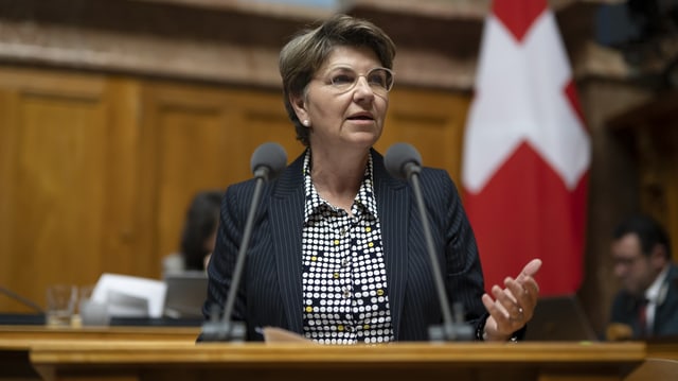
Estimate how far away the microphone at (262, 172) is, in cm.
346.2
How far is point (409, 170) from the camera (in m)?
3.502
